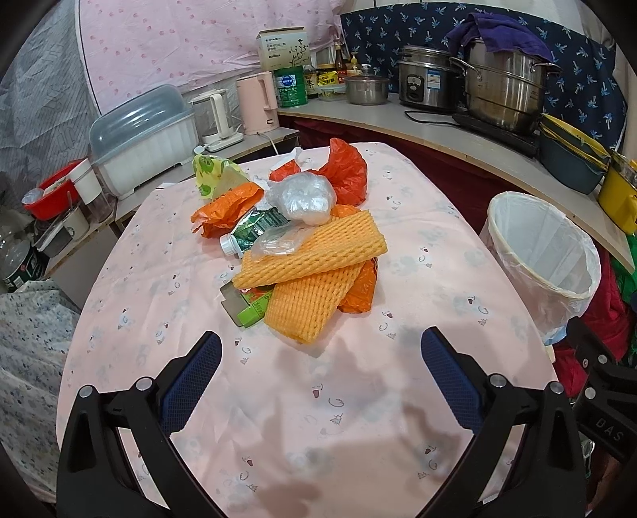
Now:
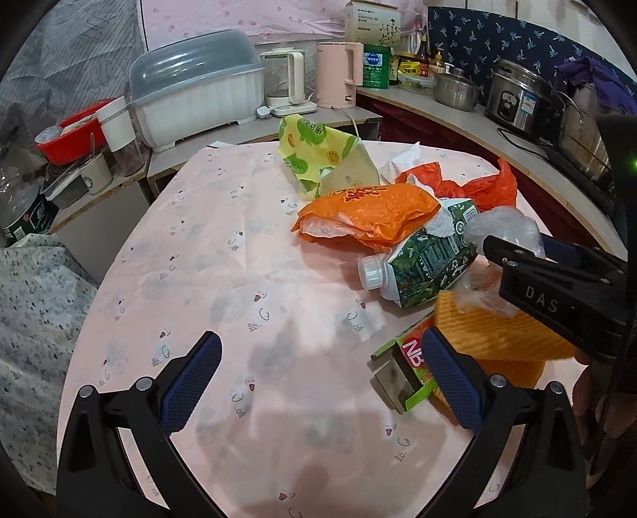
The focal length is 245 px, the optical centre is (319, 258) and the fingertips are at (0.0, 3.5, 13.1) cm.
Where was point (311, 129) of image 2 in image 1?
[205, 163]
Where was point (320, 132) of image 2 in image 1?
[209, 164]
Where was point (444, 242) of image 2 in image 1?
[275, 213]
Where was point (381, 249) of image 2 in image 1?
[229, 227]
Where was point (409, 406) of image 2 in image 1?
[244, 322]
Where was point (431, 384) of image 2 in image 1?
[258, 305]
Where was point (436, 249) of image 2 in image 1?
[268, 219]
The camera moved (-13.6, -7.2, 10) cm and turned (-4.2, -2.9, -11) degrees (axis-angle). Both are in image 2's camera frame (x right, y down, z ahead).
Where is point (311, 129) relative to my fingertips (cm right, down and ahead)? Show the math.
In image 1: (205, 163)
Lens distortion: too large to triangulate
Depth by eye ≈ 27.5 cm
Right of the camera ≈ -1.0 cm
Down from the camera ≈ -16.0 cm
Offset = (right, down, depth) - fingertips = (-1.0, -16.0, 27.5) - (0.0, 3.5, 13.1) = (-1.0, -19.5, 14.4) cm
Between the fingers? no
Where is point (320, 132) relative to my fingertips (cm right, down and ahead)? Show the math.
In image 1: (209, 164)
Lens distortion: too large to triangulate
Depth by eye ≈ 26.9 cm
Right of the camera ≈ 0.2 cm
Down from the camera ≈ -15.2 cm
Offset = (right, down, depth) - fingertips = (0.2, -15.2, 26.9) - (0.0, 3.5, 13.1) = (0.2, -18.7, 13.8) cm
Between the fingers? no
